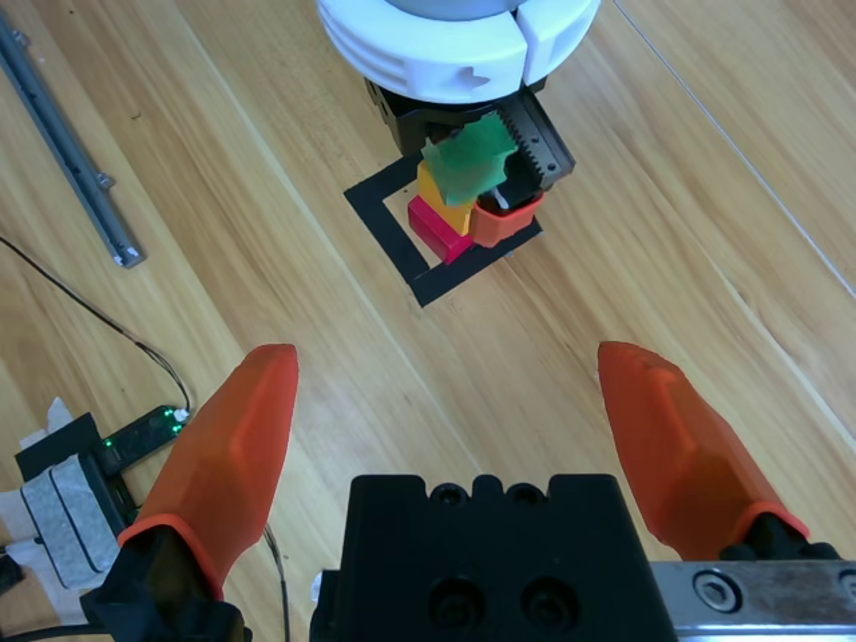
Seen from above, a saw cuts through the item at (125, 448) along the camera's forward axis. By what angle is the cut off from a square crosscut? ~31°
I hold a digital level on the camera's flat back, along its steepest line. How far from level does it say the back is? ~10°
